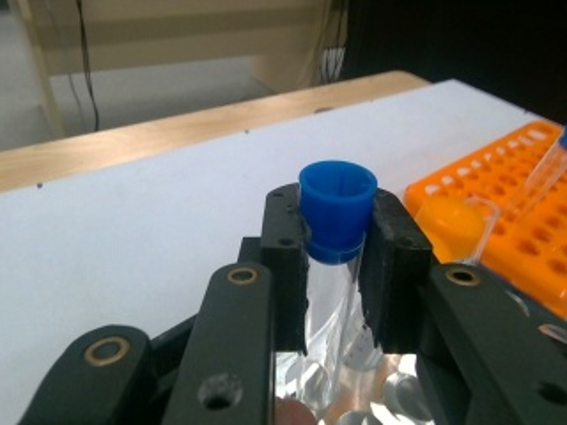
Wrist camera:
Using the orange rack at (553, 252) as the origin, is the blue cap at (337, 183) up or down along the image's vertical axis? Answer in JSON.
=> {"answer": "up"}
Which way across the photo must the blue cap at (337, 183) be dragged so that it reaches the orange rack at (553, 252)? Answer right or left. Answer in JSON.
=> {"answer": "right"}
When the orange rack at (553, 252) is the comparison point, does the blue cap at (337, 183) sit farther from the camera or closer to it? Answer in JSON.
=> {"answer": "closer"}
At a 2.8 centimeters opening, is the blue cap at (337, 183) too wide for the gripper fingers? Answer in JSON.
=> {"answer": false}
